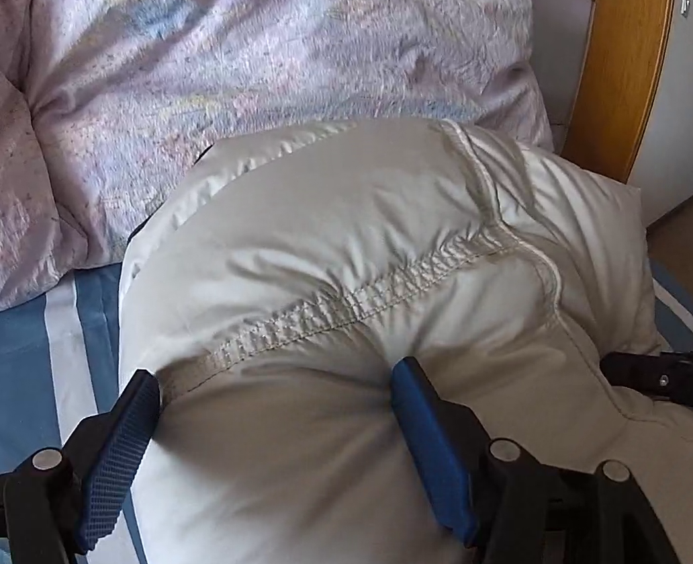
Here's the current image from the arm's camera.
(1) Tell me the distance from the camera to the spot at pixel (260, 340). Roughly is fine.
Solution: 12cm from the camera.
(2) How far is the spot at pixel (528, 278) away from the spot at pixel (172, 58)? Roughly is fine.
Solution: 31cm
(3) What is the Euclidean distance between the spot at pixel (260, 340) and the spot at pixel (189, 441)? Roughly is fine.
Solution: Roughly 4cm in a straight line.
(4) Is the distance from the camera to the spot at pixel (467, 289) smaller than the distance from the camera to the spot at pixel (172, 58)?
Solution: Yes
(5) What's the range from the camera to the spot at pixel (189, 441)? Roughly is fine.
Solution: The camera is 10cm from the spot at pixel (189, 441).
(6) Range to the spot at pixel (226, 303)? Roughly is fine.
Solution: Roughly 13cm from the viewpoint.
